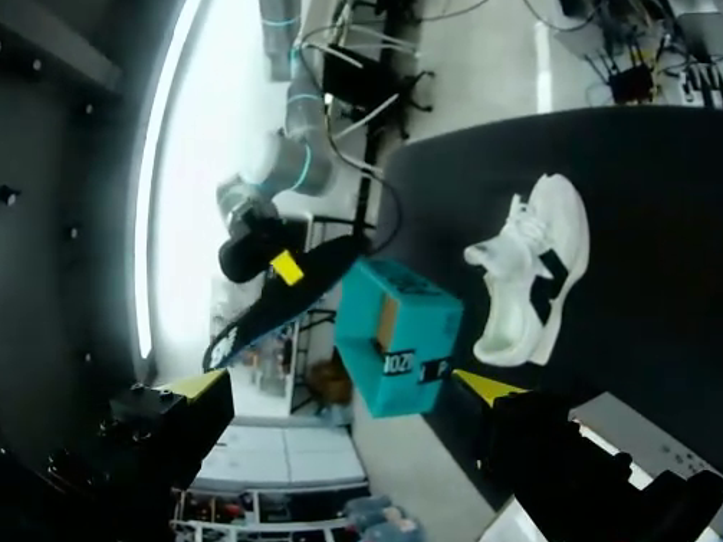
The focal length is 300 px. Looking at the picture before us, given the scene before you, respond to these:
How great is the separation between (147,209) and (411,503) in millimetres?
3663

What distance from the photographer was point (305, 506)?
228.8 centimetres

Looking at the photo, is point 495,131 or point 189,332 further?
point 189,332

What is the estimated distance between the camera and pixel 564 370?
0.361 metres

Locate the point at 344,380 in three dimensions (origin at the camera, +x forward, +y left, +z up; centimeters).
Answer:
(340.8, 19.2, -128.7)

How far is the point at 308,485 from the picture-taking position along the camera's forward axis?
97.69 inches

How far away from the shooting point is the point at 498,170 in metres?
0.535

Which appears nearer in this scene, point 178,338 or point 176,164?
point 176,164

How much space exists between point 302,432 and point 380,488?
1.209 m

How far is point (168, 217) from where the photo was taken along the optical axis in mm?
2814

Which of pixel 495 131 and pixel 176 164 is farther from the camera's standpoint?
pixel 176 164

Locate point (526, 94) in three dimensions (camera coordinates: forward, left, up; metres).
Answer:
(1.233, -0.893, 0.922)

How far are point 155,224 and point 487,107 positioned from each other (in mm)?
3341

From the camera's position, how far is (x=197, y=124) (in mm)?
2653

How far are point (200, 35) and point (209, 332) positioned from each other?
3616 millimetres

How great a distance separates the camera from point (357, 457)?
9.628 feet

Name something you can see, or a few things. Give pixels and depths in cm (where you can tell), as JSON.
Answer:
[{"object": "white shoe", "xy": [532, 269], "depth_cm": 35.7}, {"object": "teal shoebox", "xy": [388, 325]}]

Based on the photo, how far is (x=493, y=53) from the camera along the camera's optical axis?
143.4 centimetres
